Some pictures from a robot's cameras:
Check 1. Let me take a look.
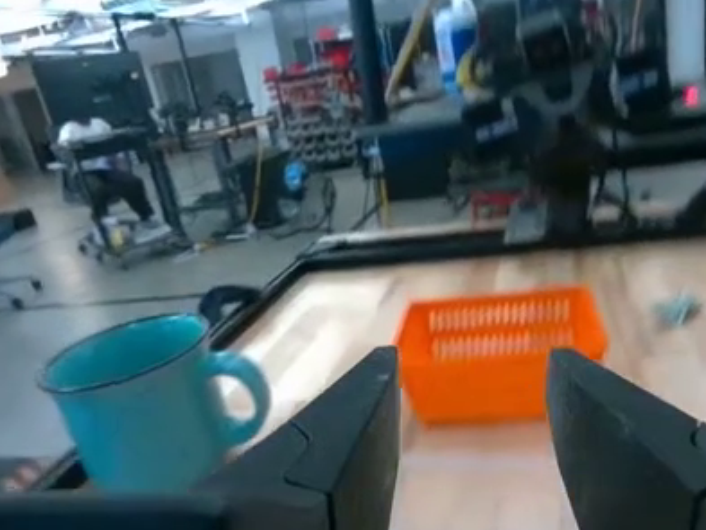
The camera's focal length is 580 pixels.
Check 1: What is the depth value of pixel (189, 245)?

3.67 m

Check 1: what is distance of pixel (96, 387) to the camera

0.38 m

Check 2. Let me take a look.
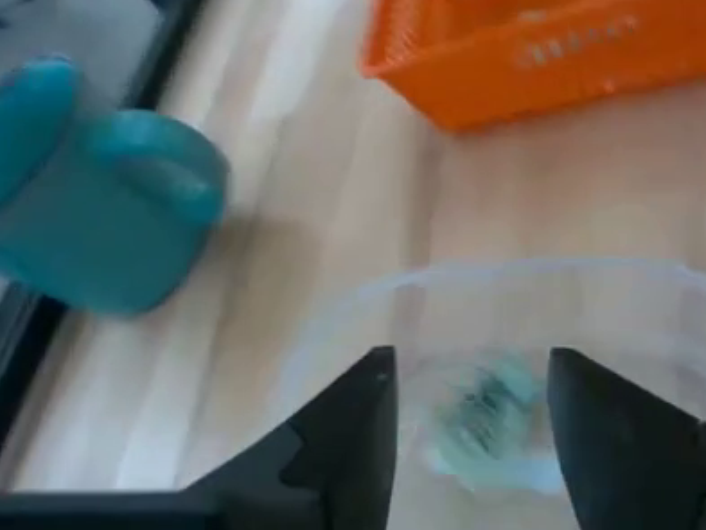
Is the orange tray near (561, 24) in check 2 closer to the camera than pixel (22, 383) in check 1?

Yes

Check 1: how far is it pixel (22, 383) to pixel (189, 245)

1.39 m

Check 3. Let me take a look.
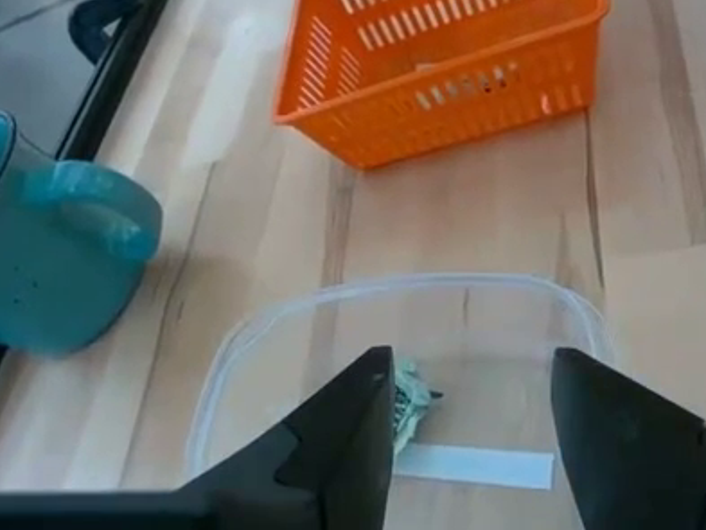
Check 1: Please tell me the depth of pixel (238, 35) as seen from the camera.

3.68 m

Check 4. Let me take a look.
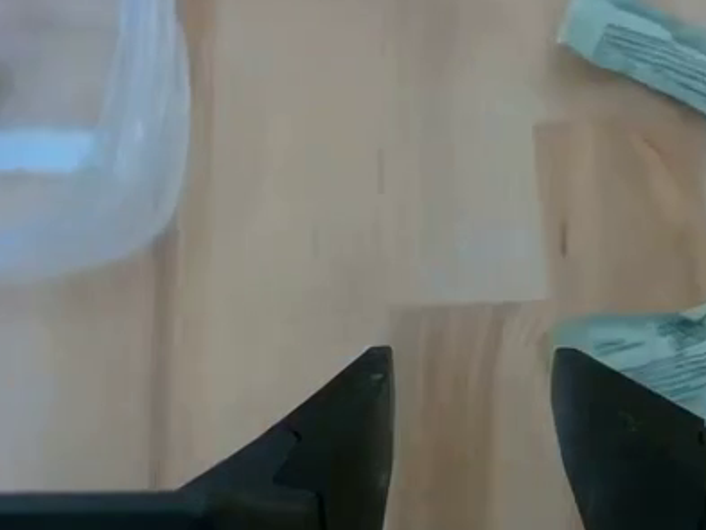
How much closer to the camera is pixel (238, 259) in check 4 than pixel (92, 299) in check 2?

0.16 m

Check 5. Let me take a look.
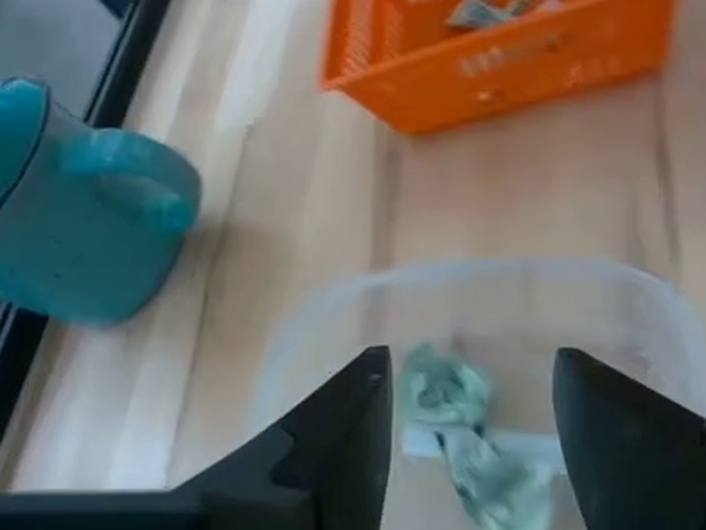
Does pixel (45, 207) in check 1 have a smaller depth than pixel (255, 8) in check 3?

No

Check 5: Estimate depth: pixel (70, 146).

0.29 m

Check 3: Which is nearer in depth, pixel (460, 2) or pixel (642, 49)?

Pixel (642, 49)

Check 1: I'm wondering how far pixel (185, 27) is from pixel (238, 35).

0.31 m

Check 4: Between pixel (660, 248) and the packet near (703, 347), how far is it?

0.03 m

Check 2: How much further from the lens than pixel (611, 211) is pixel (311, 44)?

0.16 m

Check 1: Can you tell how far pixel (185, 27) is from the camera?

3.67 m

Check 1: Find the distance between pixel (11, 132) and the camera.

3.98 m

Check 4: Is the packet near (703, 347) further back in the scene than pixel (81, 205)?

No

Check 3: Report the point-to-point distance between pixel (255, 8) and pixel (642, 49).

0.31 m

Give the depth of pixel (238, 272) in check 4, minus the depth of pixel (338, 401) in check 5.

0.07 m

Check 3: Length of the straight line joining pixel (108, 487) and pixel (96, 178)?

0.15 m

